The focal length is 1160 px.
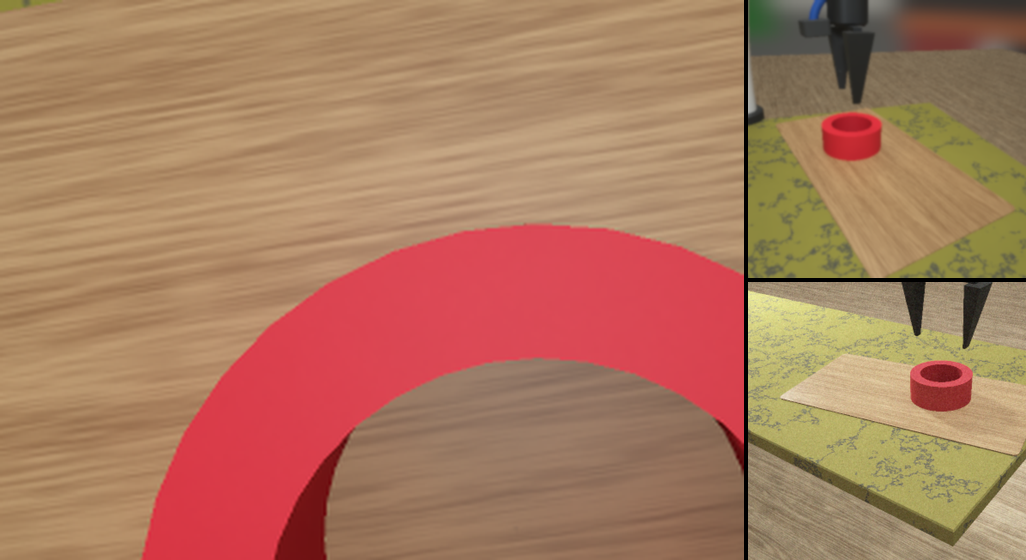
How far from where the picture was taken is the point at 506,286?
153mm

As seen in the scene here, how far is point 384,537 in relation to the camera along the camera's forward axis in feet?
0.676

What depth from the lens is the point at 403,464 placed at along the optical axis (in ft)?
0.672

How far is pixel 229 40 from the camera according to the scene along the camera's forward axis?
0.674 feet

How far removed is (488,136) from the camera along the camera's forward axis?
20.0cm

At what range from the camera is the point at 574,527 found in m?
0.201

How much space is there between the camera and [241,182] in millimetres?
206

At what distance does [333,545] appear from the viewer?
207mm
